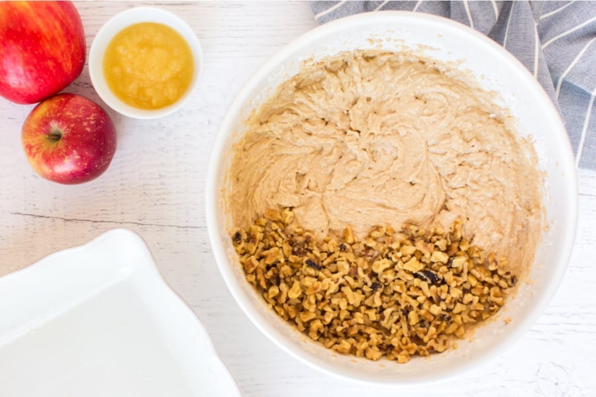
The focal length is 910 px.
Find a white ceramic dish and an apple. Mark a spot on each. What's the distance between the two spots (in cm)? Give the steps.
White ceramic dish: pixel (529, 125), depth ≈ 67.4 cm
Apple: pixel (69, 139), depth ≈ 67.2 cm
Gap across the image ≈ 33.9 cm
Depth gap = 67.4 - 67.2 = 0.2 cm
Straight-line distance = √(gap across the image² + depth gap²) = √(33.9² + 0.2²) = 33.9 cm
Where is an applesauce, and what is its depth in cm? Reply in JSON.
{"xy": [148, 65], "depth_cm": 68.7}
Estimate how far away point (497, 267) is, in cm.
68.7
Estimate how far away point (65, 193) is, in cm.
71.4
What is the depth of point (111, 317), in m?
0.70
